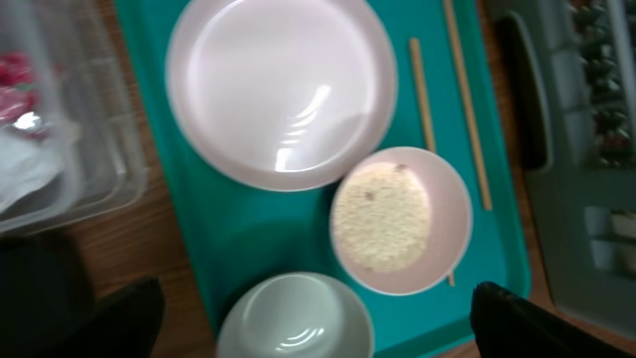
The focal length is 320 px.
### 3.6in forward along the gripper axis — would that still leave it short of the white tissue near (30,162)?
[A] Yes
[B] No
A

### Is the teal tray near (254,230) found on the right side of the jaws from the camera's view?
[A] Yes
[B] No
B

### How far ahead of your fingertips is the teal tray near (254,230), counting only the way the gripper faces?
[A] 6.5in
[B] 4.2in
[C] 2.8in
A

### By how much, and which way, is the white tissue near (30,162) off to the side of the gripper?
[A] 8.4in to the left
[B] 8.4in to the right
A

